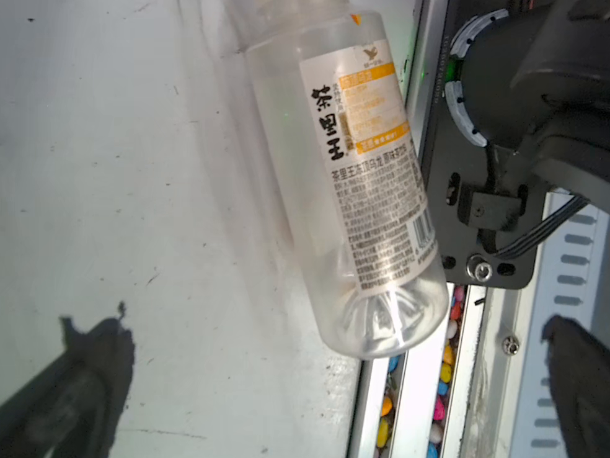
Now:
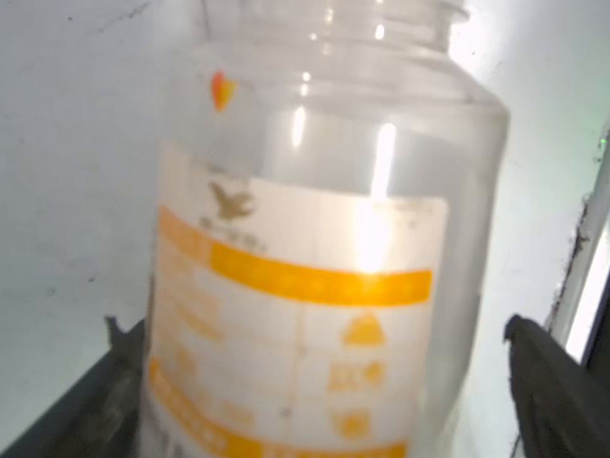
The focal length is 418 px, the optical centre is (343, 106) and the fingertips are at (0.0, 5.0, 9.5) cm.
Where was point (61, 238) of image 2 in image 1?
[105, 134]
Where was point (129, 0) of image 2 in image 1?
[139, 2]
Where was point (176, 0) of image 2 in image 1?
[163, 1]
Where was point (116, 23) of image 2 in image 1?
[132, 14]
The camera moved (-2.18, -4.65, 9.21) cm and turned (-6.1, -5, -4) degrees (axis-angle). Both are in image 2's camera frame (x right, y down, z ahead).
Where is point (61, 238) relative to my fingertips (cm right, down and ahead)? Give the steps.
Match in image 1: (105, 134)
Lens distortion: small
With the camera's turn undone = (105, 134) rotated by (6.1, 5, 4) degrees = (151, 74)
Parallax in y = 74 - 238 = -164 px
Pixels from centre = 74 - 106 = -32 px
Depth = (focal length · move down - pixels from centre · move ahead) / parallax = (418 · (-4.65) - (-32) · 9.21) / (-164) = (-1943.7 - (-294.72)) / (-164) = -1648.98 / (-164) = 10.1 cm
Right of the camera ≈ -6.8 cm
Down from the camera ≈ 3.0 cm
Offset = (right, down, depth) - fingertips = (-6.8, 3.0, 10.1) - (0.0, 5.0, 9.5) = (-6.8, -2.0, 0.6) cm
Is that point where the fingertips would close? no
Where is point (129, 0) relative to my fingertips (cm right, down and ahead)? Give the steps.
Match in image 1: (139, 2)
Lens distortion: small
With the camera's turn undone = (139, 2) rotated by (6.1, 5, 4) degrees = (186, -55)
Parallax in x = 186 - 129 = 57 px
Pixels from centre = 186 - 343 = -157 px
Depth = (focal length · move right - pixels from centre · move ahead) / parallax = (418 · (-2.18) - (-157) · 9.21) / 57 = (-911.24 - (-1445.97)) / 57 = 534.73 / 57 = 9.4 cm
Right of the camera ≈ -4.8 cm
Down from the camera ≈ -2.2 cm
Offset = (right, down, depth) - fingertips = (-4.8, -2.2, 9.4) - (0.0, 5.0, 9.5) = (-4.8, -7.2, -0.1) cm
Is that point where the fingertips would close? no
